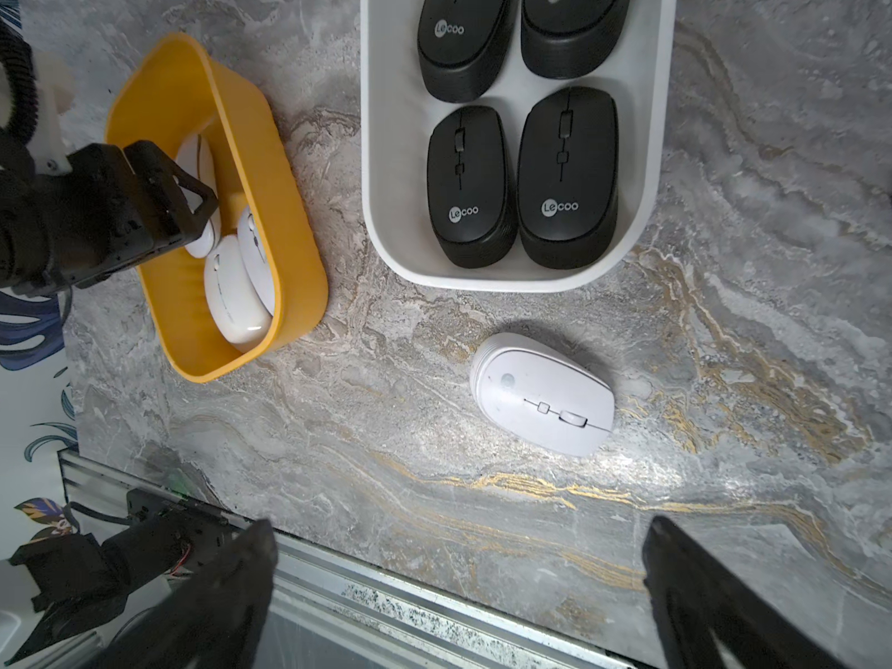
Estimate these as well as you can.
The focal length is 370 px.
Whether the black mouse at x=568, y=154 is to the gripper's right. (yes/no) yes
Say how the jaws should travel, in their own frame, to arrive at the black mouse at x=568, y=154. You'd move 58 millimetres right, 74 millimetres up and 173 millimetres forward.
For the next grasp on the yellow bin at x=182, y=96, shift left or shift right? Left for the yellow bin at x=182, y=96.
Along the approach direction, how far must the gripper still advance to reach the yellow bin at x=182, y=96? 328 millimetres ahead.
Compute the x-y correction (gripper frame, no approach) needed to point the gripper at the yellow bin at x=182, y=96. The in-plane displacement from the gripper axis to the yellow bin at x=182, y=96 amounts to 261 millimetres left and 111 millimetres up.
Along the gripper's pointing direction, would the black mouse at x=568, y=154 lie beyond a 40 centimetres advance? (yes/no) no
